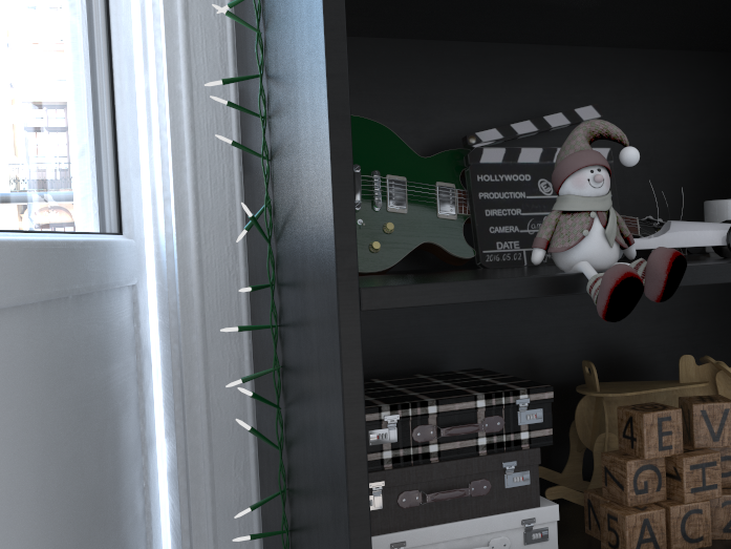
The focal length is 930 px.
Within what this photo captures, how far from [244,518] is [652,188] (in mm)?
687

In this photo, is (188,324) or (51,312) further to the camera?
(188,324)

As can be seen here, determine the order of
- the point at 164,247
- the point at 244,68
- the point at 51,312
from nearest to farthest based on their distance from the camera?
the point at 51,312
the point at 244,68
the point at 164,247

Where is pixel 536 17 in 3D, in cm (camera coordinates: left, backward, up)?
(-19, -104, 29)

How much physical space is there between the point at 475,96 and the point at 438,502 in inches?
20.5

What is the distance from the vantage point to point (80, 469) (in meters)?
0.93

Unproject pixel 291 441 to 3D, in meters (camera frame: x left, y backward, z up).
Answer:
(0.07, -0.93, -0.17)

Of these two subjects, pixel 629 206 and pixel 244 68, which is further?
pixel 629 206

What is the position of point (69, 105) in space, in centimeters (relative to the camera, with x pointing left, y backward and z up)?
(31, -98, 18)

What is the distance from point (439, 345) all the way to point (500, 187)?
0.70 feet

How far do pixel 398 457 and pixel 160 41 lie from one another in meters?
0.55

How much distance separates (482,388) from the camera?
37.5 inches

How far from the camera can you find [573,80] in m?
1.21

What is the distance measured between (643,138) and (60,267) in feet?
2.54

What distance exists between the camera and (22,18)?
2.84 feet

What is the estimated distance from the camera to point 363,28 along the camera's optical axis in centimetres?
107

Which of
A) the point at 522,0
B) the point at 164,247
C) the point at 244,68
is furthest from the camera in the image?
the point at 164,247

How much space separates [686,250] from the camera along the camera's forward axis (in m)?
1.21

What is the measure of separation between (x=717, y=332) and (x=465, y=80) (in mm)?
515

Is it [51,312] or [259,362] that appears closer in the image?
[51,312]

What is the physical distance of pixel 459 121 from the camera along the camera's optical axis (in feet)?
3.80

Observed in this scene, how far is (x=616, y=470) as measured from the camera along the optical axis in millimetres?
980

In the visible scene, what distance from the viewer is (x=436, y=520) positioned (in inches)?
35.6
